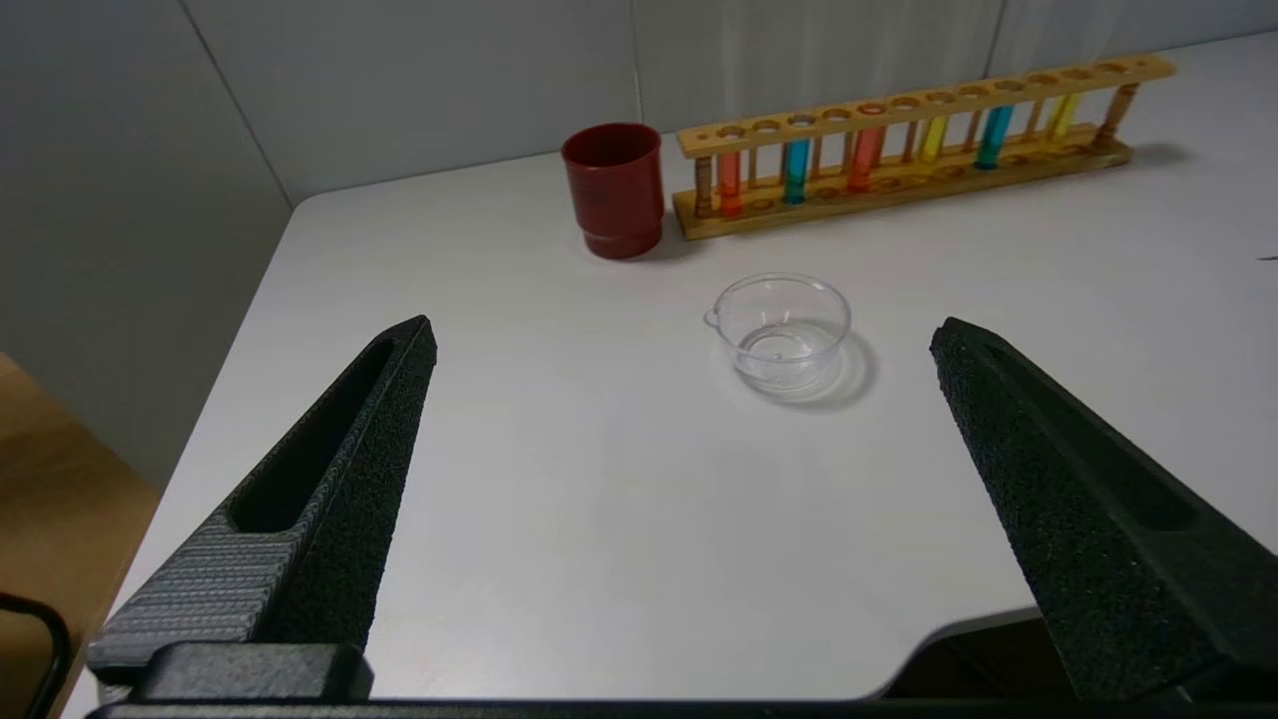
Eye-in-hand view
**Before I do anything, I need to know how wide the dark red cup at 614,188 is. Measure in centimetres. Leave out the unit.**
7.4

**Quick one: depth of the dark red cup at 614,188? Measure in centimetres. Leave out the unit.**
50.7

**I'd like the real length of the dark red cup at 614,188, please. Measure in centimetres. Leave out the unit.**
11.6

